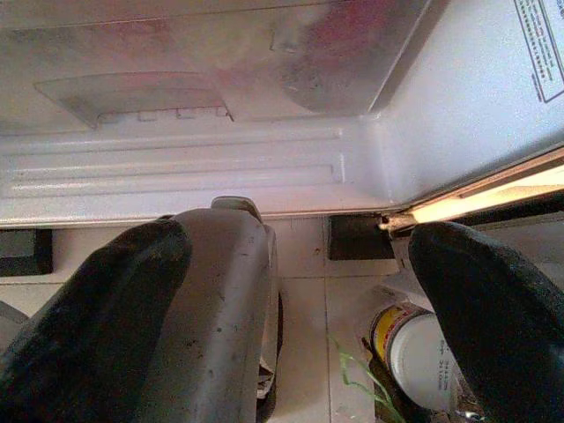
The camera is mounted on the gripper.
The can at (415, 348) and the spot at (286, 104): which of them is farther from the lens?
spot at (286, 104)
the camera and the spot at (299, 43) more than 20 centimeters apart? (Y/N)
Y.
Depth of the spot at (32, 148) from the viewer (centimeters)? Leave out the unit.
48.2
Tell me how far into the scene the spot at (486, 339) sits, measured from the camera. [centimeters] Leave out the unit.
7.4
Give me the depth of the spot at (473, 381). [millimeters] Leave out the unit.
78
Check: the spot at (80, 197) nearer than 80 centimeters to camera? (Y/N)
Y.
